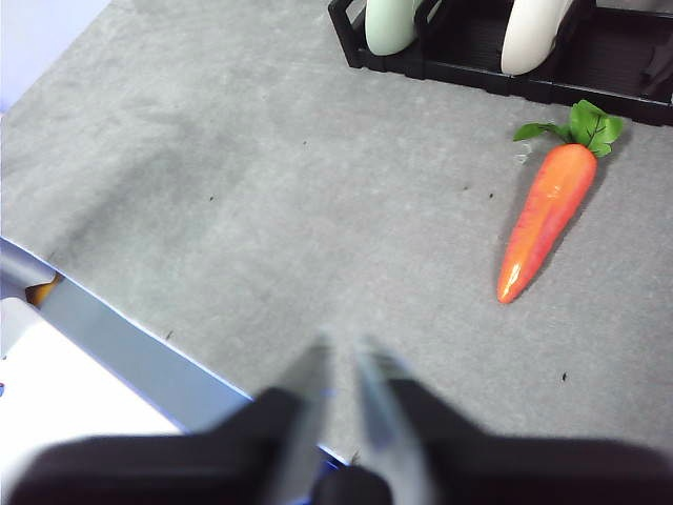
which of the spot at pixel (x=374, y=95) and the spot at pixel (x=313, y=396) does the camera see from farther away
Between the spot at pixel (x=374, y=95) and the spot at pixel (x=313, y=396), the more distant from the lens is the spot at pixel (x=374, y=95).
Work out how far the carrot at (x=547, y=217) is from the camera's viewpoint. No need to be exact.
From the viewpoint of this photo, the carrot at (x=547, y=217) is 37 centimeters away.
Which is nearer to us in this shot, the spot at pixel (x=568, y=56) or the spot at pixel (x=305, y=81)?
The nearer to the camera, of the spot at pixel (x=568, y=56) and the spot at pixel (x=305, y=81), is the spot at pixel (x=568, y=56).
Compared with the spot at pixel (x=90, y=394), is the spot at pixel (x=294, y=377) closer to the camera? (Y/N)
Y
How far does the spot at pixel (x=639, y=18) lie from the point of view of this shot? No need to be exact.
The distance from the camera to the spot at pixel (x=639, y=18) comes out to 45 centimeters.
